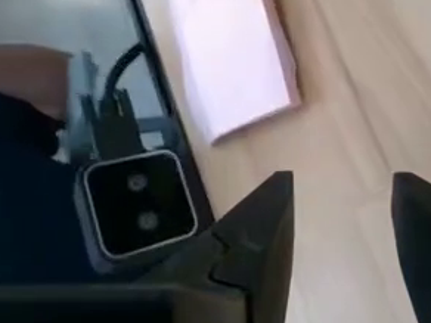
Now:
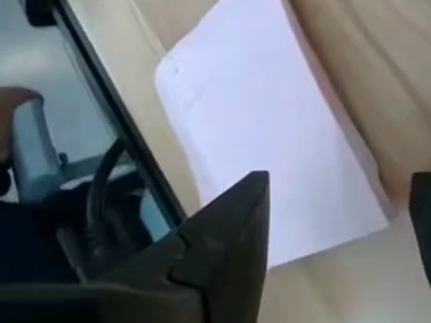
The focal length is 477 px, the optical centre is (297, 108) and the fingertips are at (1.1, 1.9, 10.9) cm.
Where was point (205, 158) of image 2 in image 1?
[191, 53]
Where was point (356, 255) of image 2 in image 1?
[279, 134]
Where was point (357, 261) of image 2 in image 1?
[277, 136]
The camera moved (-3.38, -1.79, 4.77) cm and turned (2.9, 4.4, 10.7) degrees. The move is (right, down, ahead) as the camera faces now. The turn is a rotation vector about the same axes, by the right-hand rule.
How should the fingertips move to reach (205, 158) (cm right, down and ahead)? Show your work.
Same point in image 1: (191, 53)
Lens distortion: small
With the camera's turn undone = (191, 53) rotated by (-2.9, -4.4, -10.7) degrees = (146, 101)
Shift in x = 146 - 205 = -59 px
Pixels from centre = 146 - 297 = -151 px
Depth = (focal length * move right - pixels from centre * move ahead) / shift = (477 * (-3.38) - (-151) * 4.77) / (-59) = (-1612.26 - (-720.27)) / (-59) = -891.99 / (-59) = 15.1 cm
Right of the camera = (x - centre x) * depth / focal length = (205 - 297) * 15.1 / 477 = -2.9 cm
Down from the camera = (y - centre y) * depth / focal length = (158 - 108) * 15.1 / 477 = 1.6 cm
From the fingertips = (right, down, depth) - fingertips = (-2.9, 1.6, 15.1) - (1.1, 1.9, 10.9) = (-4.0, -0.3, 4.2) cm
If I closed now, would that point be between the fingertips? no
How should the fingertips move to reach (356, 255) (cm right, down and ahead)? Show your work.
Same point in image 1: (279, 134)
Lens distortion: small
With the camera's turn undone = (279, 134) rotated by (-2.9, -4.4, -10.7) degrees = (250, 165)
Shift in x = 250 - 356 = -106 px
Pixels from centre = 250 - 297 = -47 px
Depth = (focal length * move right - pixels from centre * move ahead) / shift = (477 * (-3.38) - (-47) * 4.77) / (-106) = (-1612.26 - (-224.19)) / (-106) = -1388.07 / (-106) = 13.1 cm
Right of the camera = (x - centre x) * depth / focal length = (356 - 297) * 13.1 / 477 = 1.6 cm
Down from the camera = (y - centre y) * depth / focal length = (255 - 108) * 13.1 / 477 = 4.0 cm
From the fingertips = (right, down, depth) - fingertips = (1.6, 4.0, 13.1) - (1.1, 1.9, 10.9) = (0.5, 2.1, 2.2) cm
If I closed now, would that point be between the fingertips? no
